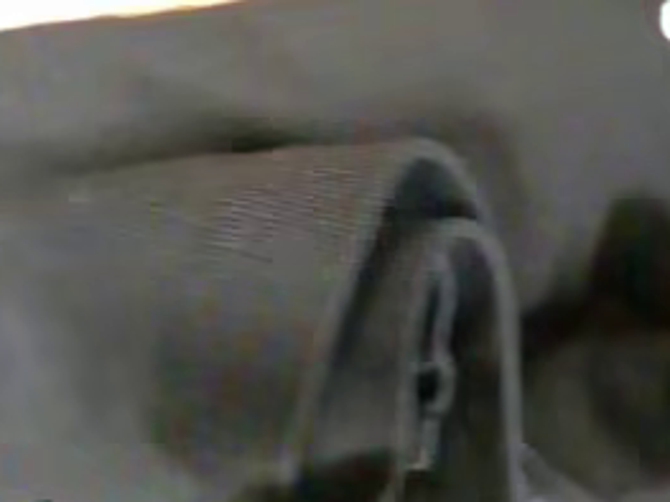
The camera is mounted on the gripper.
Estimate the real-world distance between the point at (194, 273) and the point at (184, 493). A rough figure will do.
2 in
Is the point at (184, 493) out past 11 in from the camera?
no
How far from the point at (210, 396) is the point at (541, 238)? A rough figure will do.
3 in
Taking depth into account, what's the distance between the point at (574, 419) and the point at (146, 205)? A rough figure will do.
4 in
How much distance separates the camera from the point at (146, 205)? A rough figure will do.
6 in
